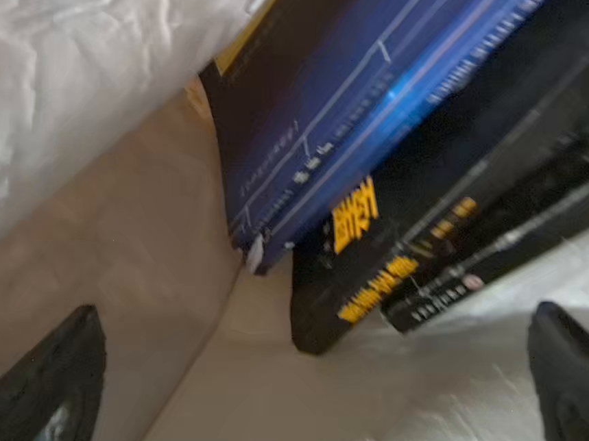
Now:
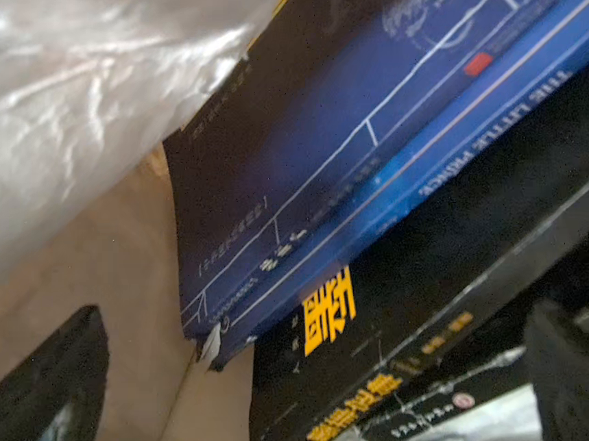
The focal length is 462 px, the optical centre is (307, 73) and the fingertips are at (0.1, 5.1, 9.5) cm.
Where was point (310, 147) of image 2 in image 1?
[332, 71]
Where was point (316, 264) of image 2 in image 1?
[342, 175]
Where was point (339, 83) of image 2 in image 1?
[355, 13]
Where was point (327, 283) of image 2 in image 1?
[352, 192]
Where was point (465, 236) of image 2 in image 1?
[469, 135]
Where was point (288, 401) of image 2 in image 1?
[321, 288]
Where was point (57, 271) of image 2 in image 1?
[121, 192]
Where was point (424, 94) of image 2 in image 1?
[427, 13]
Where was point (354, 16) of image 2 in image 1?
out of view
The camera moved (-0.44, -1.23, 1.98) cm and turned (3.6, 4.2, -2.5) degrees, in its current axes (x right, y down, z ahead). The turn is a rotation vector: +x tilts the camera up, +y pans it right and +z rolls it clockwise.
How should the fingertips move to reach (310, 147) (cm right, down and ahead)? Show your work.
Same point in image 1: (332, 71)
Lens distortion: small, but non-square pixels can throw off triangulation
Depth ≈ 15.8 cm
Right of the camera = (x - centre x) · depth / focal length = (310 - 307) · 15.8 / 462 = 0.1 cm
Down from the camera = (y - centre y) · depth / focal length = (147 - 73) · 15.8 / 462 = 2.5 cm
From the fingertips = (right, down, depth) - fingertips = (0.1, 2.5, 15.8) - (0.1, 5.1, 9.5) = (0.0, -2.6, 6.3) cm
Would closing now pinch that exact spot? no
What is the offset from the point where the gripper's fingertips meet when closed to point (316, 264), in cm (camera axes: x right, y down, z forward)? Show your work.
Same point in image 1: (342, 175)
Lens distortion: small
Corrected for the turn = (342, 175) rotated by (-3.6, -4.2, 2.5) degrees = (303, 206)
Parallax in y = 206 - 264 = -58 px
Pixels from centre = 206 - 73 = 133 px
Depth = (focal length · move down - pixels from centre · move ahead) / parallax = (462 · (-1.23) - 133 · 1.98) / (-58) = (-568.26 - 263.34) / (-58) = -831.6 / (-58) = 14.3 cm
Right of the camera ≈ 0.3 cm
Down from the camera ≈ 5.5 cm
From the fingertips = (right, down, depth) - fingertips = (0.3, 5.5, 14.3) - (0.1, 5.1, 9.5) = (0.2, 0.4, 4.8) cm
Would closing now pinch that exact spot? no
